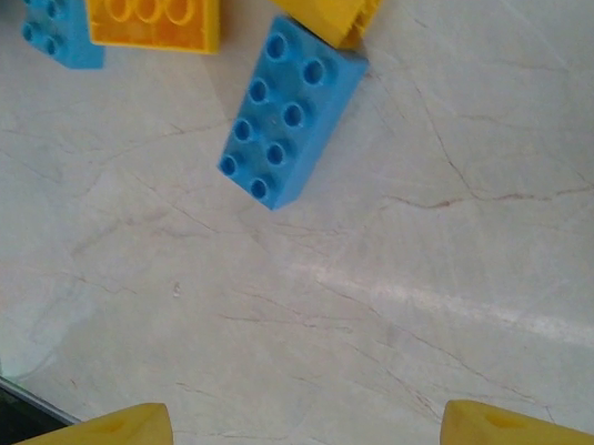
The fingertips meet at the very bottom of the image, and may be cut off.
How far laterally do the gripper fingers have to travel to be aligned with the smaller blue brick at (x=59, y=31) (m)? left by 0.111
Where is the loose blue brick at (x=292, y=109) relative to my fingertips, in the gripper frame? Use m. left by 0.004, up by 0.052 and forward by 0.093
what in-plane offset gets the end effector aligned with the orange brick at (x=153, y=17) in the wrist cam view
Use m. left by 0.058 and up by 0.083
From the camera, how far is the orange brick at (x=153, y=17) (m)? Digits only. 0.167
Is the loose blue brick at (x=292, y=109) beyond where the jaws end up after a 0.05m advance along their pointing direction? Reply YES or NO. YES
